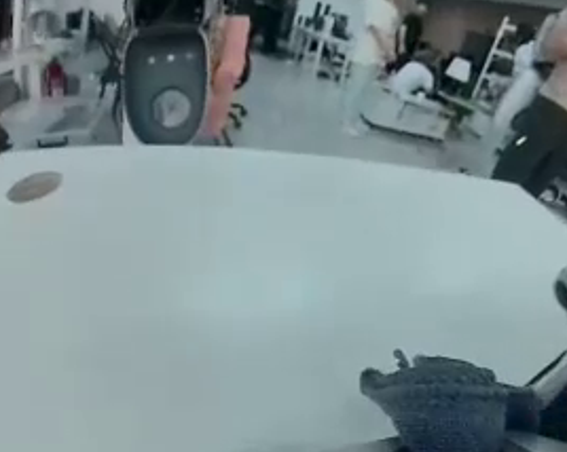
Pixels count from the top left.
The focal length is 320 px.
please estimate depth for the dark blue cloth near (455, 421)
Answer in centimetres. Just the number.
6.4
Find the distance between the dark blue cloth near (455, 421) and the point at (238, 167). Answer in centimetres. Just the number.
36.9
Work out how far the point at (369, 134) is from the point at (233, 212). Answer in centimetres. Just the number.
375.9
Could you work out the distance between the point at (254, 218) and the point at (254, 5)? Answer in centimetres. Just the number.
260.9
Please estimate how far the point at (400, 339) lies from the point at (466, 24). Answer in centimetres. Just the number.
690.4
